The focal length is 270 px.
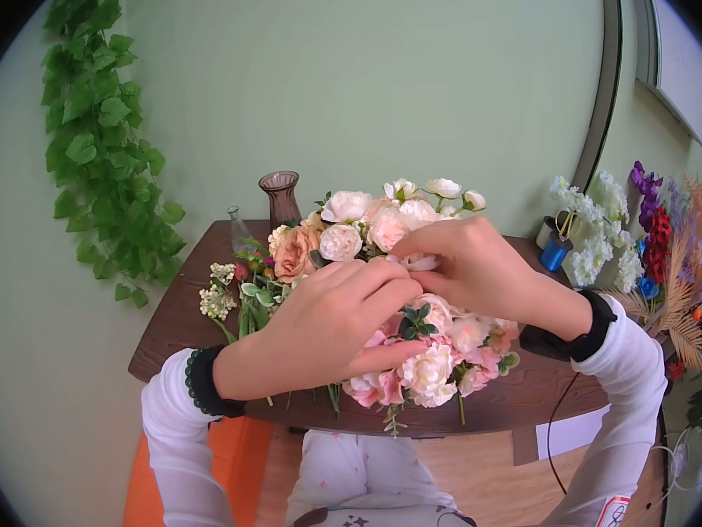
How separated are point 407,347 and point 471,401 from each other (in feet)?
1.192

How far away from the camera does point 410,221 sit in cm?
24.3

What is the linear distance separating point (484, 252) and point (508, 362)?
0.585ft

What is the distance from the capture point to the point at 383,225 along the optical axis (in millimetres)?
243

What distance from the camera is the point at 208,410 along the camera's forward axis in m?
0.183

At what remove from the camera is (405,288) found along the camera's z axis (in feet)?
0.585

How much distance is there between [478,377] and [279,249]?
0.795ft

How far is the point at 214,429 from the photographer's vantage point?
67.5cm

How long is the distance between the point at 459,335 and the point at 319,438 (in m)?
0.501

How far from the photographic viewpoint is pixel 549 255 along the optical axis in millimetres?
658

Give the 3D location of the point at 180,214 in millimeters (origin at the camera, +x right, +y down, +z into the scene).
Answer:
(-489, -147, 653)

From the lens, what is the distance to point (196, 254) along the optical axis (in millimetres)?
739

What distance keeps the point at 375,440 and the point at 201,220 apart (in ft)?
2.882

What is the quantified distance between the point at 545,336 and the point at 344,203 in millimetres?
221

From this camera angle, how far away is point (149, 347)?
0.481m

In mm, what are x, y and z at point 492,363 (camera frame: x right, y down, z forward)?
(144, 101, 233)

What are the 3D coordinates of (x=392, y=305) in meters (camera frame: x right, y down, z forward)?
(0.027, 0.027, 0.174)

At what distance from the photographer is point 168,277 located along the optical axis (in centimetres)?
69.4
